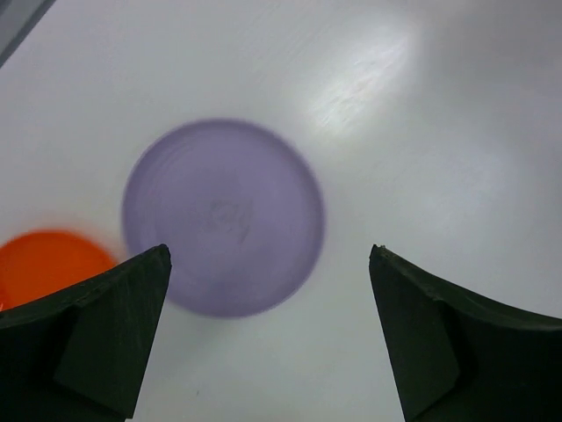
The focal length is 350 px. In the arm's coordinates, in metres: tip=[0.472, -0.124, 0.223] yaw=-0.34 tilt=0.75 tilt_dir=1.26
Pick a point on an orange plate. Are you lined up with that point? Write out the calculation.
Orange plate: pixel (46, 261)
Spot straight below the gripper: (282, 204)
Error right in the picture ~ -0.249 m
Error up in the picture ~ -0.058 m
Picture right, in the arm's axes = (cos(yaw), sin(yaw)) = (cos(-0.34), sin(-0.34)) = (0.943, -0.333)
Picture up, in the arm's axes = (-sin(yaw), cos(yaw)) = (0.333, 0.943)
Move = error right * picture right + error up * picture up = -0.249 * (0.943, -0.333) + (-0.058) * (0.333, 0.943) = (-0.254, 0.028) m
Target = tip + move = (0.472, -0.124) + (-0.254, 0.028) = (0.218, -0.096) m
Distance to move = sqrt((-0.254)**2 + 0.028**2) = 0.256 m
Lined up (within 0.02 m)? 0.256 >= 0.02, so no
